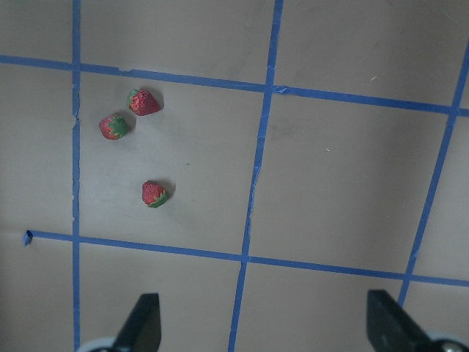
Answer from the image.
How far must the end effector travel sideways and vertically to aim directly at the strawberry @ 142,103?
Needs 127 millimeters to the left and 120 millimeters up to point at the strawberry @ 142,103.
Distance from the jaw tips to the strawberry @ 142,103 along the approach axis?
I'd say 261 millimeters.
